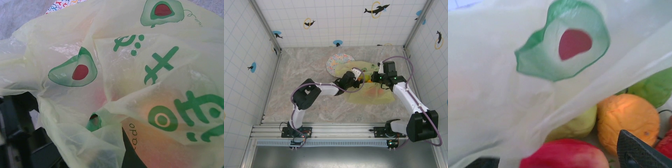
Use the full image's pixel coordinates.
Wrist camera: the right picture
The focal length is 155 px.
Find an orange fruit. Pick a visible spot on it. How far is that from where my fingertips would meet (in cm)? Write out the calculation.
Where the fingertips would meet: at (559, 139), depth ≈ 9.6 cm
Orange fruit: at (627, 123), depth ≈ 14.3 cm
Forward = object depth − fingertip depth = 14.3 − 9.6 = 4.7 cm
Right of the fingertips ≈ 6.4 cm
Down from the fingertips ≈ 0.2 cm
Straight-line distance = √(forward² + right² + down²) = √(4.7² + 6.4² + 0.2²) = 7.9 cm
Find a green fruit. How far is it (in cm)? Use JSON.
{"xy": [656, 87], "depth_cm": 17.1}
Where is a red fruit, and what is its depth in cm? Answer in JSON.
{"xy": [565, 164], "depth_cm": 12.1}
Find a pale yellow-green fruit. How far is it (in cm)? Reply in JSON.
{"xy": [579, 124], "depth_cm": 14.9}
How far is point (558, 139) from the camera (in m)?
0.144
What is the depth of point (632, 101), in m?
0.152
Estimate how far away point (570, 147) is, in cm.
13.1
